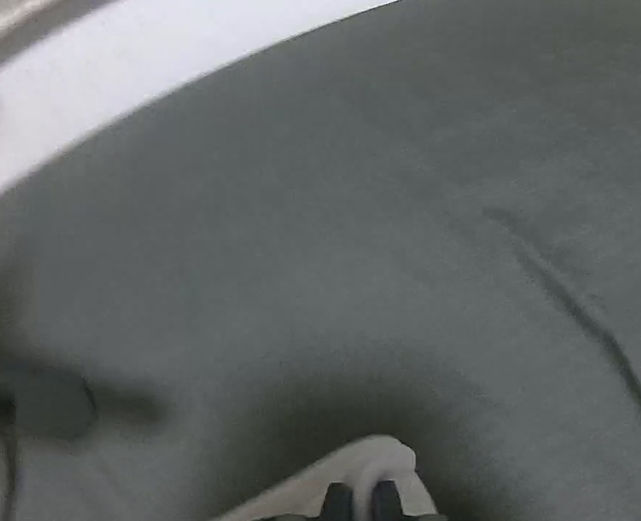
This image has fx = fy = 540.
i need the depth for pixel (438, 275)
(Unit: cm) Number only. 26.3
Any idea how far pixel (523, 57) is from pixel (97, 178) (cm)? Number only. 35.5
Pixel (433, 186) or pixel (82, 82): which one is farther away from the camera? pixel (82, 82)
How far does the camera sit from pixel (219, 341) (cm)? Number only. 27.2
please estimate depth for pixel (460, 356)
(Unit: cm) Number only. 22.9
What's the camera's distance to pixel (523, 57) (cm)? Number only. 39.2
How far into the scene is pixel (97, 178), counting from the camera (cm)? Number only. 42.9
